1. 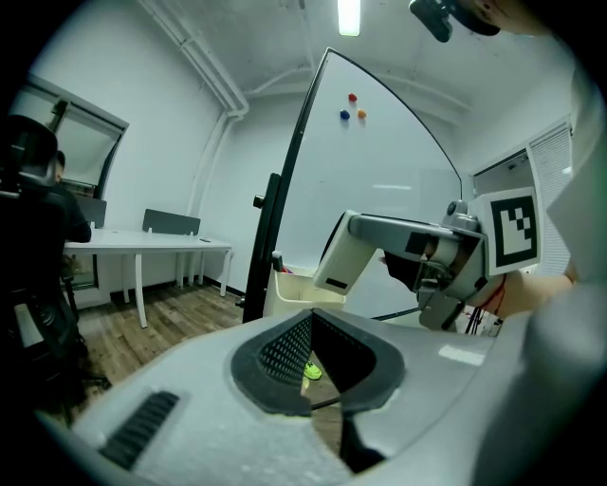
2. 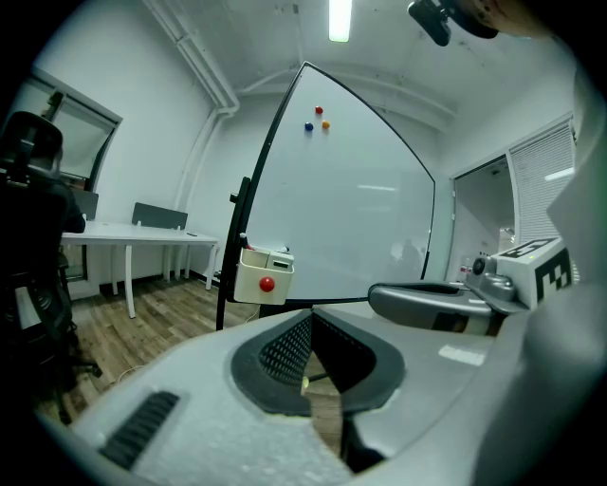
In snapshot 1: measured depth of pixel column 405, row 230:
10.8 centimetres
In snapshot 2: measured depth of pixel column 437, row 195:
157.6 centimetres
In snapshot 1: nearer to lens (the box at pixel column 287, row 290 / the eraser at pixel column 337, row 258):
the eraser
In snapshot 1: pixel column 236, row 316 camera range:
144.5 centimetres
